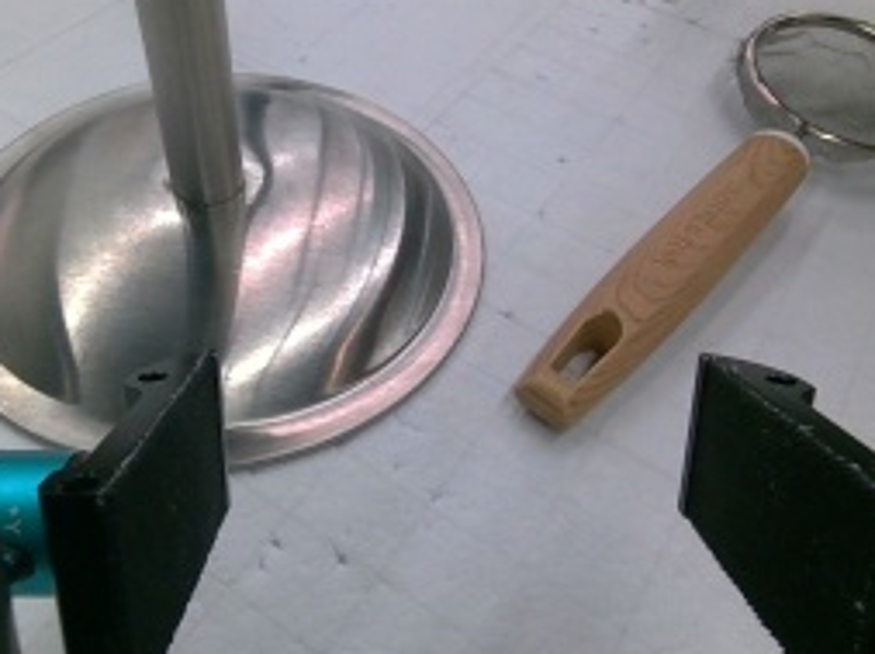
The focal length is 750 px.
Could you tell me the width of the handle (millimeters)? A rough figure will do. Probably around 21 mm.
